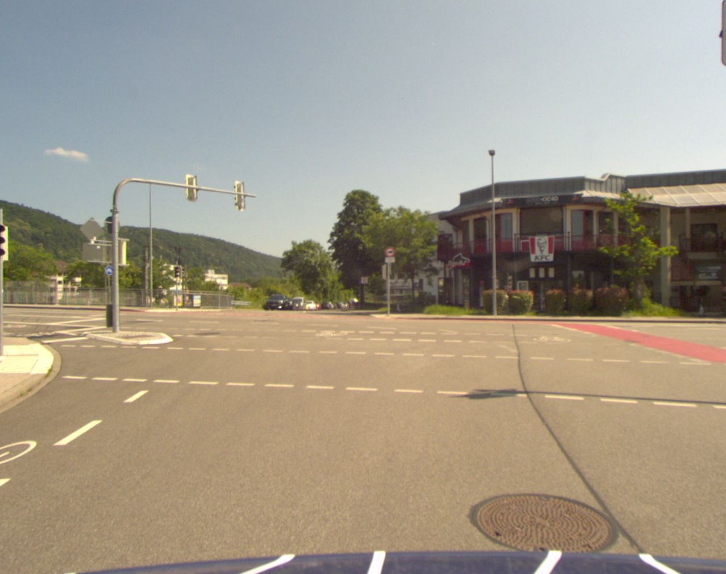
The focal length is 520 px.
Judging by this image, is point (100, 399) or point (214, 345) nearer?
point (100, 399)

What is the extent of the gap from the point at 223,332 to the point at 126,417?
12.3m

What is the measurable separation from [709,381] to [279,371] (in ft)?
25.2

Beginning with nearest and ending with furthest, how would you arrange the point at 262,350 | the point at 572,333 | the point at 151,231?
the point at 262,350
the point at 572,333
the point at 151,231

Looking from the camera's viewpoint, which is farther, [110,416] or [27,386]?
[27,386]

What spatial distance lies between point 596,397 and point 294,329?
13.5m

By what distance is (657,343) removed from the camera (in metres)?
13.9

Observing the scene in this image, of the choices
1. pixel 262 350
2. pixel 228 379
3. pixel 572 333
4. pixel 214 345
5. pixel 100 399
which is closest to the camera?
pixel 100 399

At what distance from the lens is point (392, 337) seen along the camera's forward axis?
16443mm

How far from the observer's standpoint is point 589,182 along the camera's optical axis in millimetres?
33218

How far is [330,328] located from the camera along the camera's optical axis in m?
20.2

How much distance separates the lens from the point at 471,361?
1107 centimetres

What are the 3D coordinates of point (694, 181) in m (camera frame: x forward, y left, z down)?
(33.68, -22.04, -6.96)

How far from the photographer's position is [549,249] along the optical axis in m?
32.0

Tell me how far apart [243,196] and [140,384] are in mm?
15258

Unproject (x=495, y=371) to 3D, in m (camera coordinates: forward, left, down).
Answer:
(9.71, -2.53, 1.60)

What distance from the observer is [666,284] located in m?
31.5

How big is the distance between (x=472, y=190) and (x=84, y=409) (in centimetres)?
3350

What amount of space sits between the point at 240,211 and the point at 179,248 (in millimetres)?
14981

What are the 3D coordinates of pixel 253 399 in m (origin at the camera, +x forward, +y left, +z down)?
(7.83, 1.63, 1.69)

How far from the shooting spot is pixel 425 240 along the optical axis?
117 ft

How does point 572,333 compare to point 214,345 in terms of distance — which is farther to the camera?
point 572,333

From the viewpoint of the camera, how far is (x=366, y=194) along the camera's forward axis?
52632 millimetres
